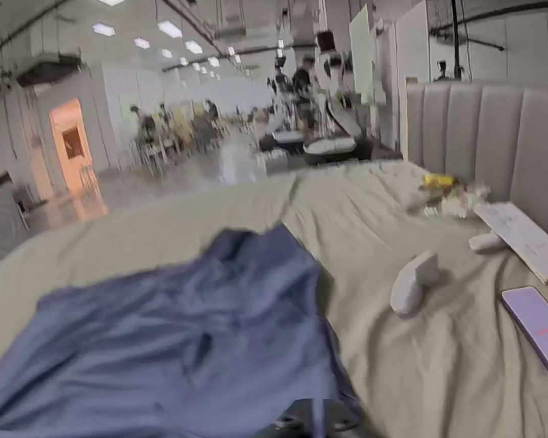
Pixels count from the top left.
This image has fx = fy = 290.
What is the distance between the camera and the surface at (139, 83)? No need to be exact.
The surface at (139, 83) sits about 6.24m away.

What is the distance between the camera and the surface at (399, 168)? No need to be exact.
The surface at (399, 168) sits about 1.04m away.

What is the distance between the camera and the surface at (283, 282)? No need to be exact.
The surface at (283, 282) sits about 0.44m away.

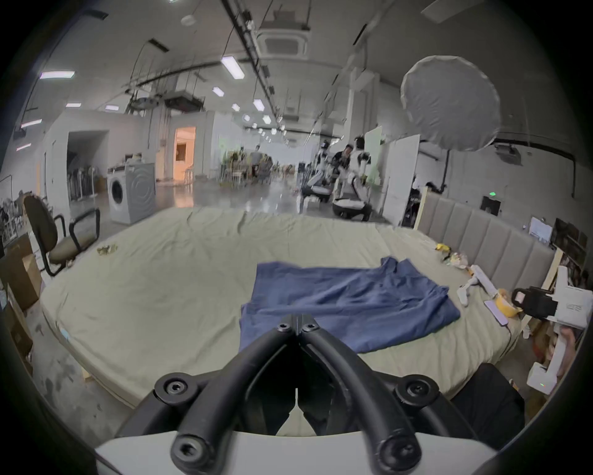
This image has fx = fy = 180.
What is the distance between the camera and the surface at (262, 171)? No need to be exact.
The surface at (262, 171) sits about 6.22m away.

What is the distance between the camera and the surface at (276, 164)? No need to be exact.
The surface at (276, 164) sits about 6.50m away.

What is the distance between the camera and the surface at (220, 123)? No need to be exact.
The surface at (220, 123) sits about 5.63m away.

